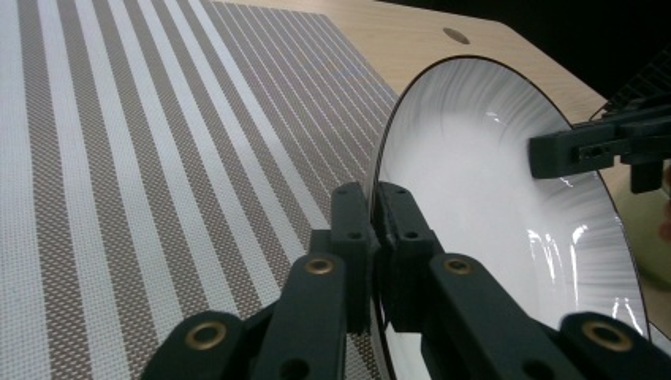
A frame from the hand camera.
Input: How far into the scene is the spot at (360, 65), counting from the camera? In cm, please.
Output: 36.5 cm
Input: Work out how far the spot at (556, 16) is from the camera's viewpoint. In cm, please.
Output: 117.1 cm
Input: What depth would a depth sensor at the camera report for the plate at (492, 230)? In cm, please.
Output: 19.5 cm
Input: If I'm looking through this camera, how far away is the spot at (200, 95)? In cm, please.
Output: 24.9 cm
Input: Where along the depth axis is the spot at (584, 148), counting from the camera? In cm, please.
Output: 17.7 cm
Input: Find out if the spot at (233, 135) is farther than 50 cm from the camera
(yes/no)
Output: no
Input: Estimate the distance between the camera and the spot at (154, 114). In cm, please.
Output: 22.2 cm
